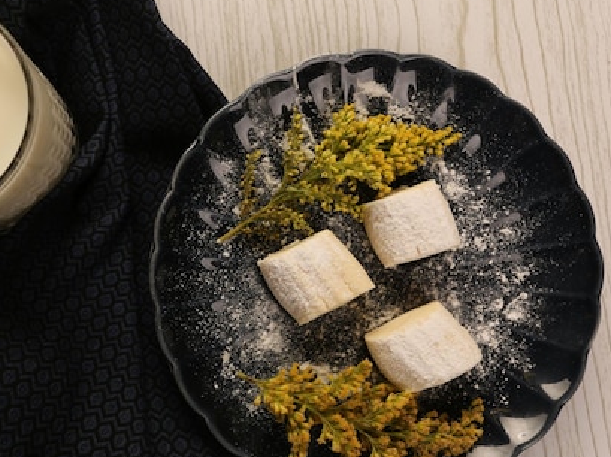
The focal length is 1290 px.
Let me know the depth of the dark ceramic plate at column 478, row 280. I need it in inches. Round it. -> Somewhere near 20 in.
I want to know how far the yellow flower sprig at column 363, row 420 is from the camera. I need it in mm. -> The camera is 494 mm from the yellow flower sprig at column 363, row 420.
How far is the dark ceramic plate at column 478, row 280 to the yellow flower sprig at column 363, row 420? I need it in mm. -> Somewhere around 76 mm.
